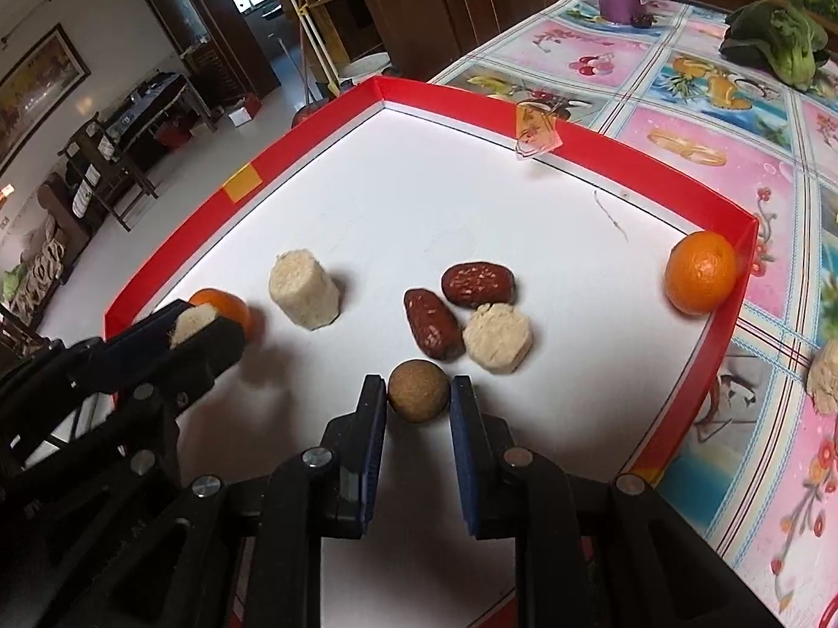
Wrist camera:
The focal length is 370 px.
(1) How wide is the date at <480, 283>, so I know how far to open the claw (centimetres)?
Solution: 1.6 cm.
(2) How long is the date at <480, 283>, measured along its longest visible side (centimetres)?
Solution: 2.6 cm.
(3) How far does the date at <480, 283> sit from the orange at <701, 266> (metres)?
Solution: 0.080 m.
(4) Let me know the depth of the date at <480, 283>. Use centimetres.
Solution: 13.0 cm.
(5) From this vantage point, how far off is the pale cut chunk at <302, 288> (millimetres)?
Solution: 138 mm.
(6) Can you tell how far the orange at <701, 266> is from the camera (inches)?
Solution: 3.9 in.
